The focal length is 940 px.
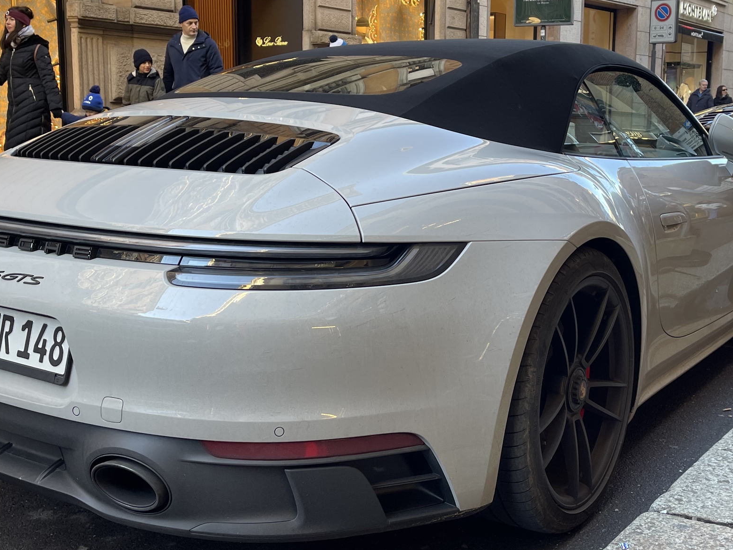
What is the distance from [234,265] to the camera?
186 centimetres

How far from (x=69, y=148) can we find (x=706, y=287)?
2190 mm

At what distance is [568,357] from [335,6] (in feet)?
41.6

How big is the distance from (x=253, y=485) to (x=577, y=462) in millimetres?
1009

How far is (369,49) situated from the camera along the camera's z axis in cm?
326

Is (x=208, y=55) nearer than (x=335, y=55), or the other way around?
(x=335, y=55)

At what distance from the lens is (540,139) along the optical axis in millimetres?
2564

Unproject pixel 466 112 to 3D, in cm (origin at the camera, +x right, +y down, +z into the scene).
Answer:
(27, -43, 247)

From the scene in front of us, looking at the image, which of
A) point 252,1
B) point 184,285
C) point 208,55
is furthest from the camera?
point 252,1

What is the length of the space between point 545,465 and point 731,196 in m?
1.71

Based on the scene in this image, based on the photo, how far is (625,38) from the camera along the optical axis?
22.3 m

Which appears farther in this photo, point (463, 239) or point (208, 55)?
point (208, 55)

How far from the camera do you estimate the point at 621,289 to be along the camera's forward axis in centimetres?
258

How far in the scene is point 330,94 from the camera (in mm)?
2627

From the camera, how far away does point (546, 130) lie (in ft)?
8.53

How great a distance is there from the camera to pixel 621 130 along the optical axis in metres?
3.06

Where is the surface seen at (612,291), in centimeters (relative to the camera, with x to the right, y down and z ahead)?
(67, 4, 253)

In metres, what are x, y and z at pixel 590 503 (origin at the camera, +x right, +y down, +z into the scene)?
(0.61, 0.62, 2.54)

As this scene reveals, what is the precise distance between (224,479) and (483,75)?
1.37 m

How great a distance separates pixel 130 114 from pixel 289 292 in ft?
3.68

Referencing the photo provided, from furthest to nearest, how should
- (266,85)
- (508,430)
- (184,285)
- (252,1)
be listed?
(252,1) > (266,85) > (508,430) > (184,285)

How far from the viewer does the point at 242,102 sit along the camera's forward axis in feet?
8.68

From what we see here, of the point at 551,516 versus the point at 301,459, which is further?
the point at 551,516
